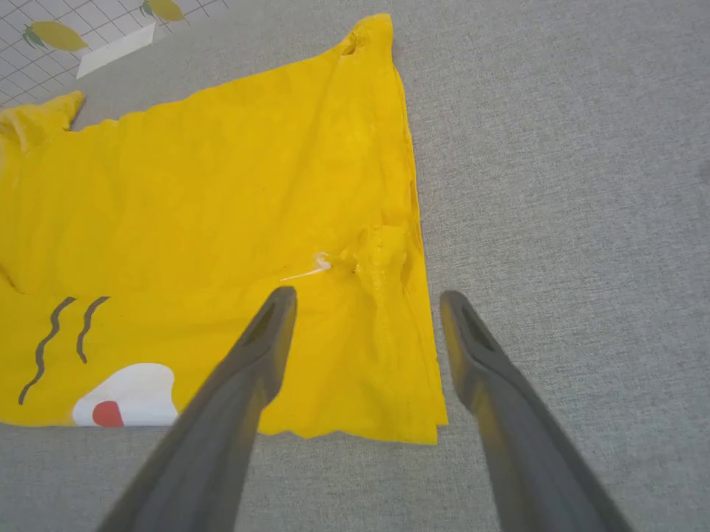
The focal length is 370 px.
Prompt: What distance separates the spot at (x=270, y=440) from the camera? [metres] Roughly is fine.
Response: In this image, the depth of the spot at (x=270, y=440) is roughly 0.19 metres.

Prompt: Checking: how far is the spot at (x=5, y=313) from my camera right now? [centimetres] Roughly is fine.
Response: The spot at (x=5, y=313) sits 26 centimetres from the camera.

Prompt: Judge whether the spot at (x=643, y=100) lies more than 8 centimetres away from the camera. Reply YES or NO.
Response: YES.

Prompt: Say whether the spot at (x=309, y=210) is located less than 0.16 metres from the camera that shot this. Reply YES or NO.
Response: NO.

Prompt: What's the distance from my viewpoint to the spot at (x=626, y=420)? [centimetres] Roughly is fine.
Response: The range from the camera to the spot at (x=626, y=420) is 16 centimetres.

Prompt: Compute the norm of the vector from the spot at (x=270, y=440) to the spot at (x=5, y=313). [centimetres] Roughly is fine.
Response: The segment joining the spot at (x=270, y=440) and the spot at (x=5, y=313) has a length of 23 centimetres.

